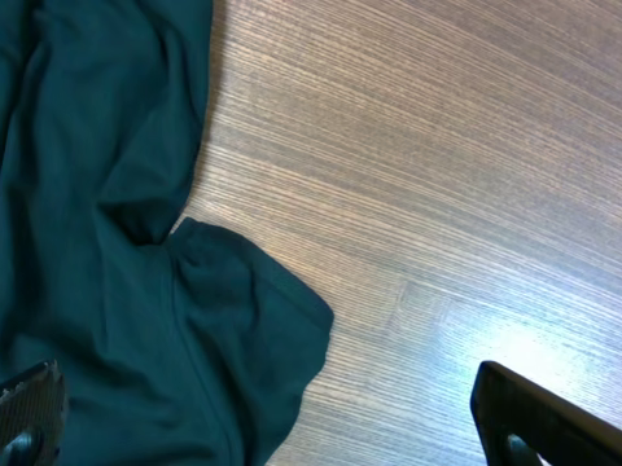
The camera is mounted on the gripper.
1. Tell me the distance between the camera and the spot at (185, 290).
It's about 0.226 m away.
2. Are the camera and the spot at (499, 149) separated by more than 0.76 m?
No
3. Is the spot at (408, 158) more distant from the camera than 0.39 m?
No
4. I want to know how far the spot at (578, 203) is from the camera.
Close to 0.339 m.
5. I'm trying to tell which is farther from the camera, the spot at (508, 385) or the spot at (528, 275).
The spot at (528, 275), I'd say.
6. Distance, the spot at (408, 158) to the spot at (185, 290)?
Roughly 0.177 m in a straight line.
